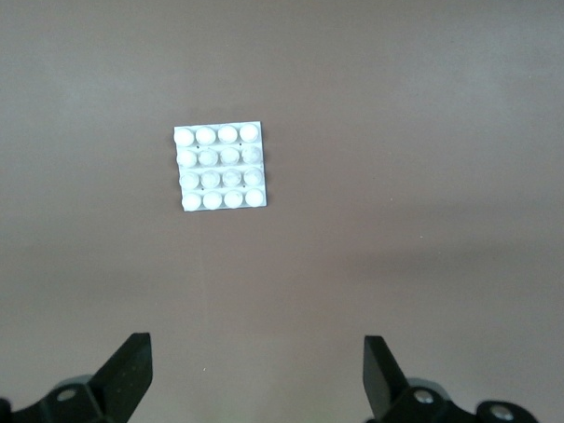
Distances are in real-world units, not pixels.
Q: Say how far the point at (510, 416) is from the point at (80, 365). Tell me briefly.
A: It comes to 69.3 cm.
Q: Depth to the point at (61, 333), please. Tell me briefly.
A: Its depth is about 60.3 cm.
Q: The point at (320, 156) is less than 110 cm from camera, true? (yes/no)
A: Yes.
Q: Find the depth of the point at (80, 365). Tell me briefly.
A: The point at (80, 365) sits about 61.5 cm away.
Q: Can you tell how far the point at (79, 74) is from the camera? Tell me briefly.
A: The camera is 51.8 cm from the point at (79, 74).
